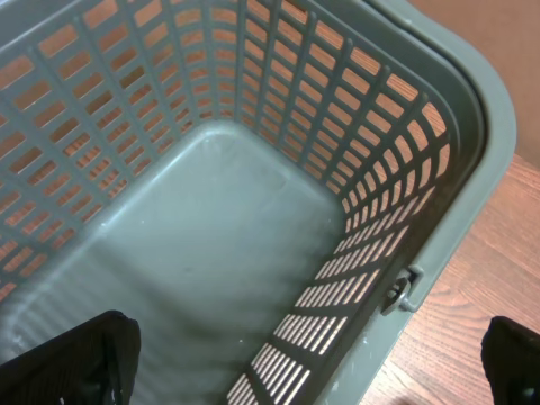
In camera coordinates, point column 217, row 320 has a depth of 41.2 centimetres.
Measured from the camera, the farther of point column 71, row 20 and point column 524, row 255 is point column 524, row 255.
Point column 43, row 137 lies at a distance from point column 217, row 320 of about 24.3 centimetres.
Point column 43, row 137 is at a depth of 30.3 centimetres.
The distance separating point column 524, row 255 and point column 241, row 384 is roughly 41.8 centimetres.
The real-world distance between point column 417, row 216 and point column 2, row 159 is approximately 30.0 centimetres.
